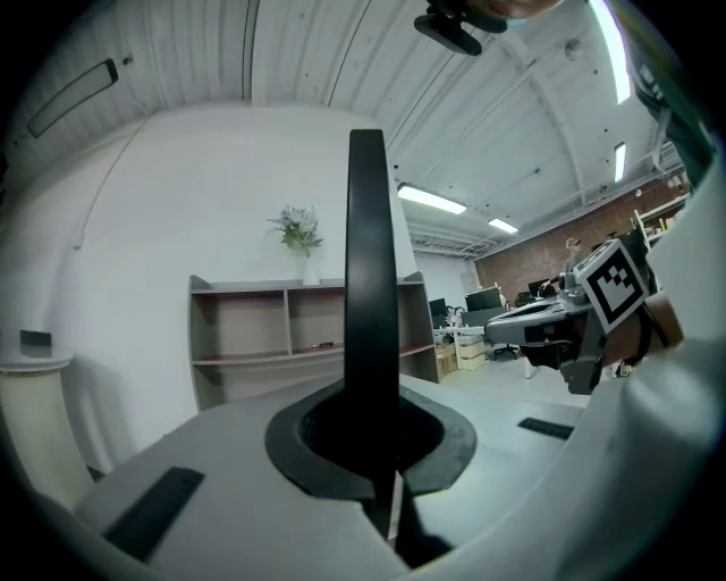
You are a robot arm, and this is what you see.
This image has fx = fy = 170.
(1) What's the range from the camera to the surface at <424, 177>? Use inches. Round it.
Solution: About 85 in
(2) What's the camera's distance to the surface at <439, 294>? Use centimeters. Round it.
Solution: About 428 cm
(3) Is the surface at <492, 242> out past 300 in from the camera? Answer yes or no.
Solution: No
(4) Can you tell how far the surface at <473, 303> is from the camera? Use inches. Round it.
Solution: About 103 in
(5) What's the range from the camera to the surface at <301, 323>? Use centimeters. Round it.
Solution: About 65 cm
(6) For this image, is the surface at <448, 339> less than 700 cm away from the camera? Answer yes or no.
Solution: Yes
